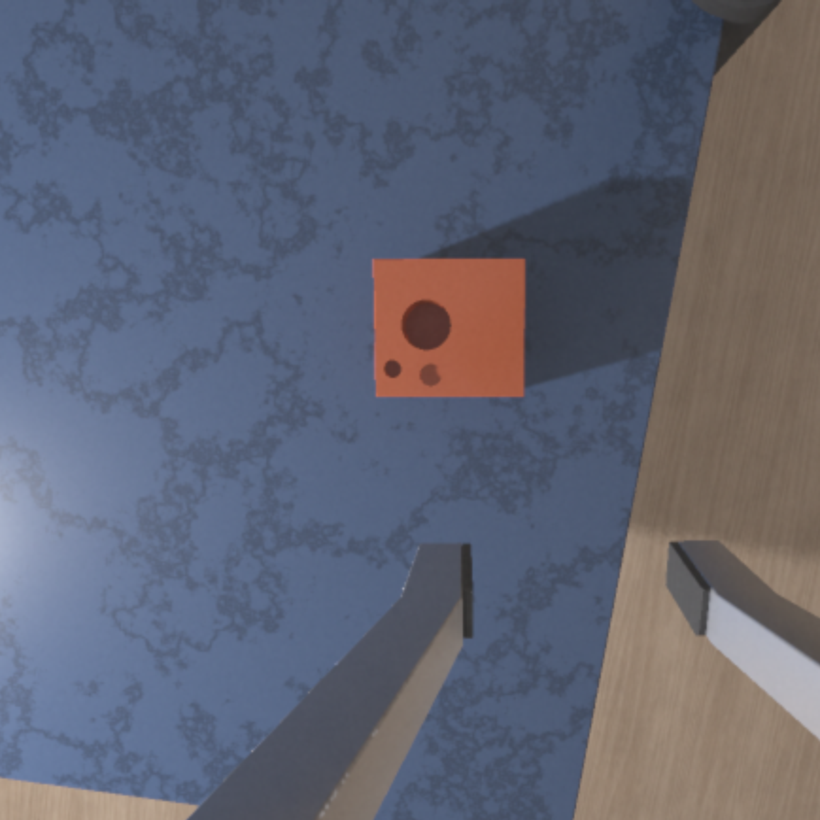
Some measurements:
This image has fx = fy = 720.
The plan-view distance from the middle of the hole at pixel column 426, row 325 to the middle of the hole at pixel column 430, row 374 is 1.2 inches.
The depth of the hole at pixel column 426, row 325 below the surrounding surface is 1.2 inches.
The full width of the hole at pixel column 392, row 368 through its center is 0.4 inches.
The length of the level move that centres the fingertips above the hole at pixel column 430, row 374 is 2.0 inches.
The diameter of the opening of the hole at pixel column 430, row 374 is 0.6 inches.
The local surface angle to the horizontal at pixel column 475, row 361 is 0 degrees.
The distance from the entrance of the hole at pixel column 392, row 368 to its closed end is 0.4 inches.
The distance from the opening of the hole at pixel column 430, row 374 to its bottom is 0.2 inches.
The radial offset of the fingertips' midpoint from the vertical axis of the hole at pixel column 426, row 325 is 2.9 inches.
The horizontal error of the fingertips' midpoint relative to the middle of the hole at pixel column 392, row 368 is 2.9 inches.
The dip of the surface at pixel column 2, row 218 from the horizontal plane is 0 degrees.
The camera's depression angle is 84 degrees.
